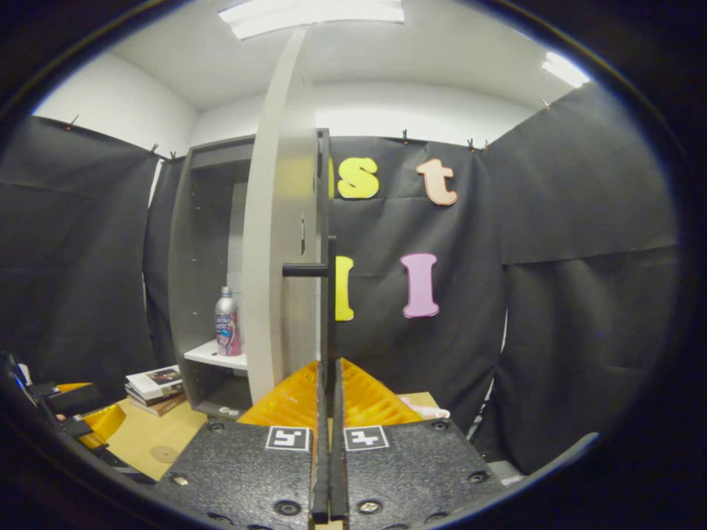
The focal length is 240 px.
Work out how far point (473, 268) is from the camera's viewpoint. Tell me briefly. Looks like 81.6cm.
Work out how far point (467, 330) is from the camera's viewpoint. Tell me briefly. Looks like 79.9cm.
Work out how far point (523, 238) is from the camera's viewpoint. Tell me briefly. Looks like 75.5cm.
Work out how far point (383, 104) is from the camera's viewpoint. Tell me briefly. Looks like 91.4cm.
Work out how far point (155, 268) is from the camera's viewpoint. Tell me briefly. Looks like 76.2cm.
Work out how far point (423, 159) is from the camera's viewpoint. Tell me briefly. Looks like 83.7cm.
